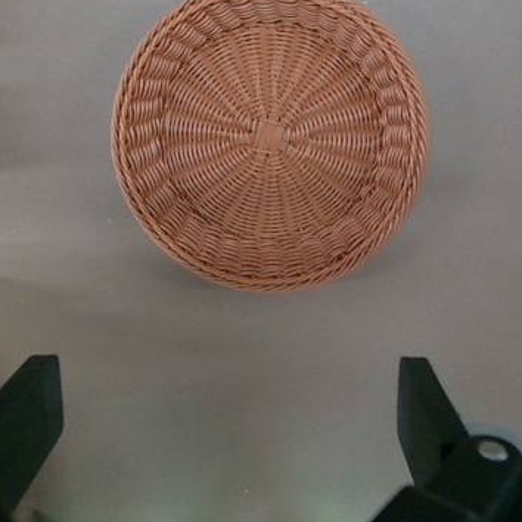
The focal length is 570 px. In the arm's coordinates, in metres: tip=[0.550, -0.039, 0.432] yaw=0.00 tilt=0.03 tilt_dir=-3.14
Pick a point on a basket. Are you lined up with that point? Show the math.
Basket: at (270, 131)
Going straight down, the gripper lands at: (275, 165)
Gap right in the image ≈ -0.004 m
Gap up in the image ≈ 0.033 m
Image right, in the arm's axes = (cos(yaw), sin(yaw)) = (cos(0.00), sin(0.00)) = (1.000, 0.000)
Image up, in the arm's axes = (-sin(yaw), cos(yaw)) = (0.000, 1.000)
Move = gap right · image right + gap up · image up = -0.004 · (1.000, 0.000) + 0.033 · (0.000, 1.000) = (-0.004, 0.033) m
New position = tip + move = (0.550, -0.039) + (-0.004, 0.033) = (0.546, -0.006) m
Distance to move = √((-0.004)² + 0.033²) = 0.033 m
Lined up (within 0.02 m)? 0.033 ≥ 0.02, so no
